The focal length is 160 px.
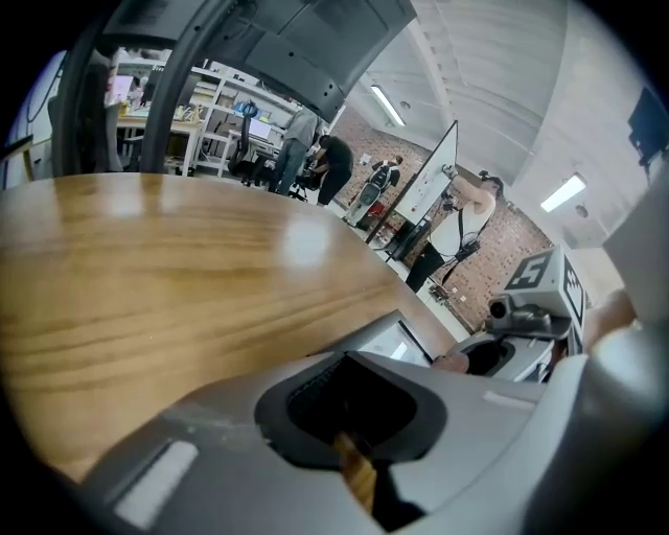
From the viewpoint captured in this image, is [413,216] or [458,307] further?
[458,307]

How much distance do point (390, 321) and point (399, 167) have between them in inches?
161.57

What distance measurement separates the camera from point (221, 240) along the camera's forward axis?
0.504 feet

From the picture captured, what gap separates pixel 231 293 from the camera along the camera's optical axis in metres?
0.121

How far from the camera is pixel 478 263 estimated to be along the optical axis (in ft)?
7.728

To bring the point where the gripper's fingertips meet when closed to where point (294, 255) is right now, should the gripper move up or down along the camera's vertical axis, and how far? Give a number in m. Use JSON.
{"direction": "up", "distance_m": 0.075}

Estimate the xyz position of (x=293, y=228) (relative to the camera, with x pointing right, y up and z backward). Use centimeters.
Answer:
(-7.9, 7.6, -26.5)

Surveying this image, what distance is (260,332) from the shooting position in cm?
11.2

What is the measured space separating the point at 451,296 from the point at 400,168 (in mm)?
3009

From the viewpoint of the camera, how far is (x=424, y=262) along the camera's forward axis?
48.75 inches

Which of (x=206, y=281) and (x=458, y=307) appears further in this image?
(x=458, y=307)

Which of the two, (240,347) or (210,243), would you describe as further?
(210,243)

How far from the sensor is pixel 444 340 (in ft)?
0.824

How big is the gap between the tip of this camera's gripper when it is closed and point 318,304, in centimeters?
6.7

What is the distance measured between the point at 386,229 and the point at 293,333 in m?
3.441

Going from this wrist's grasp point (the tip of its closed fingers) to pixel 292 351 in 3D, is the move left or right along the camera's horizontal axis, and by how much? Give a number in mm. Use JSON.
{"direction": "left", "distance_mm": 44}

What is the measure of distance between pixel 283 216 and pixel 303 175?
2.460 m

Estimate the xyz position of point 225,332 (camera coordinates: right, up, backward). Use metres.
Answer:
(-0.082, -0.044, -0.096)

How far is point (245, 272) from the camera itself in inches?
5.69

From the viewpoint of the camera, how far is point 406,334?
0.189 metres

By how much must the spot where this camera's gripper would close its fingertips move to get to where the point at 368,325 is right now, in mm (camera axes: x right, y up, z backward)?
(27, -9, -65)

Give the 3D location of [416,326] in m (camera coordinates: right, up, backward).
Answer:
(0.128, -0.090, -0.236)

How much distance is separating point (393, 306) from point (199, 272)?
25.6 centimetres

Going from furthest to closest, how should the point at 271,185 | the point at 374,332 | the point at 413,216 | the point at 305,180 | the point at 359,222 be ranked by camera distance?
the point at 359,222 > the point at 305,180 > the point at 271,185 > the point at 413,216 > the point at 374,332

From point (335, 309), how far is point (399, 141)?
4538mm

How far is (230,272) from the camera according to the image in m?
0.135

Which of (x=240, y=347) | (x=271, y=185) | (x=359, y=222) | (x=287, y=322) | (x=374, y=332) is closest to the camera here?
(x=240, y=347)
